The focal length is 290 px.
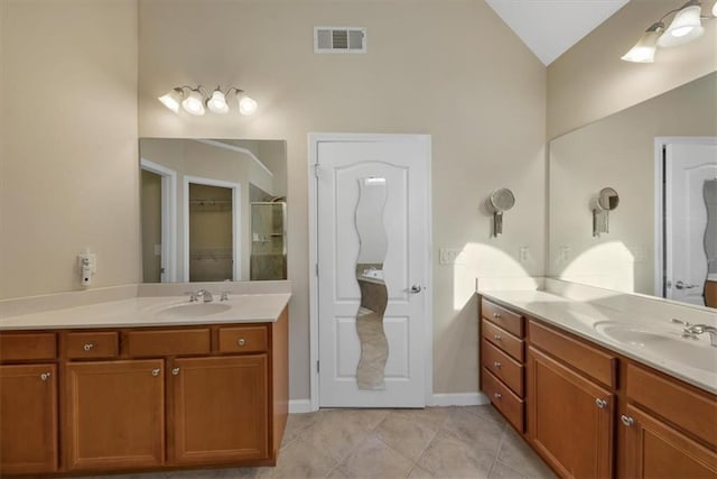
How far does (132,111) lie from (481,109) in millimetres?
2638

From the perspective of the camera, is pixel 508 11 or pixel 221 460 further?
pixel 508 11

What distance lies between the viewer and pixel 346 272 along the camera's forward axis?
2.31 m

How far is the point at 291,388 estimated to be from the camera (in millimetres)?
2266

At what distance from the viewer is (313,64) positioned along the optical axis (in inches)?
89.2

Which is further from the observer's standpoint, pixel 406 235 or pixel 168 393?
pixel 406 235

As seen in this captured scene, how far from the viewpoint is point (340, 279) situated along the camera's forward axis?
2.30 metres

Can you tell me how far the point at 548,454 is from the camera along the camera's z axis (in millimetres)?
1607

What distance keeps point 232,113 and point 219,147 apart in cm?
28

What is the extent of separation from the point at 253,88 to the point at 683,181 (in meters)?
2.71

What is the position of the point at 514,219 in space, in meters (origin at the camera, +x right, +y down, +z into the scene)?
(1.26, -0.16, 2.38)

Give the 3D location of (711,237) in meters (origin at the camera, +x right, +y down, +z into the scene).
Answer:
(1.69, -0.01, 1.41)

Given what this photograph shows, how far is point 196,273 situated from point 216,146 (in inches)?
38.1

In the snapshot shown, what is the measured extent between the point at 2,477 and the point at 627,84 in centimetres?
411

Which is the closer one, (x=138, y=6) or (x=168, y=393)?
(x=168, y=393)

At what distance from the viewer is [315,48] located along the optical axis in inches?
89.0

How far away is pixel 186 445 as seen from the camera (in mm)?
1593

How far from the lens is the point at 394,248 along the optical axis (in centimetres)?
231

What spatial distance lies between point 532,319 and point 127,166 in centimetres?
289

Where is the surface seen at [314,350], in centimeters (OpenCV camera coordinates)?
(-34, 86, 227)

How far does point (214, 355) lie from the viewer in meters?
1.60
